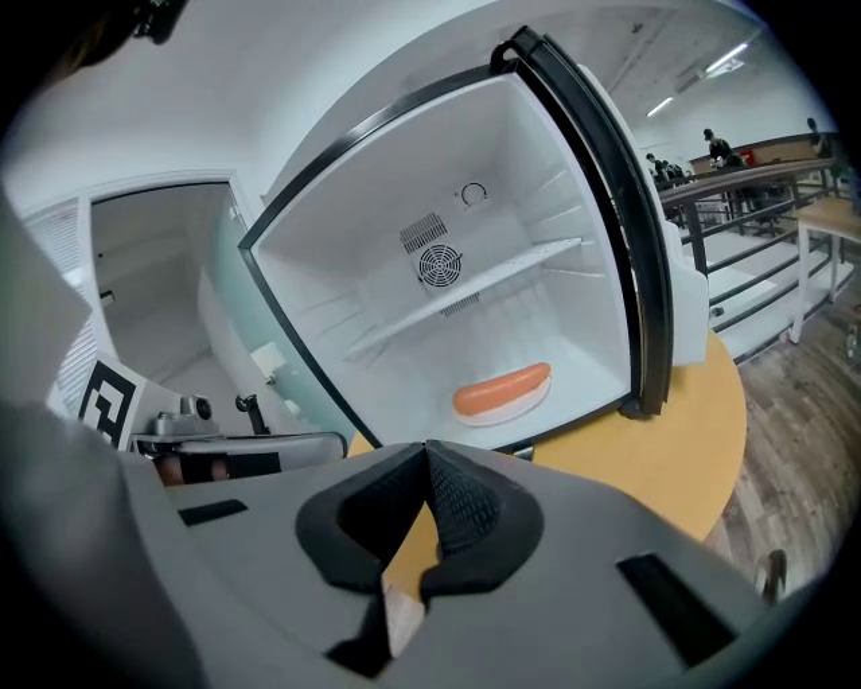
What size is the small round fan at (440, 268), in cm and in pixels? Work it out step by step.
True size ~ 8.5 cm
Edges: (440, 244), (440, 287)
Size in pixels = 287 - 244 = 43 px
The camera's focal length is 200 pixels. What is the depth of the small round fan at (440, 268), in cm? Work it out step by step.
Distance = focal length * true size / size in pixels = 200 * 8.5 / 43 = 39.5 cm
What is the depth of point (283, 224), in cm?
20.1
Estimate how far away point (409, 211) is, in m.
0.357
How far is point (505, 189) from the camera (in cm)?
30.4
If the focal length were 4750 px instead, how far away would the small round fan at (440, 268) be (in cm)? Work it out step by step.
Distance = focal length * true size / size in pixels = 4750 * 8.5 / 43 = 939.0 cm
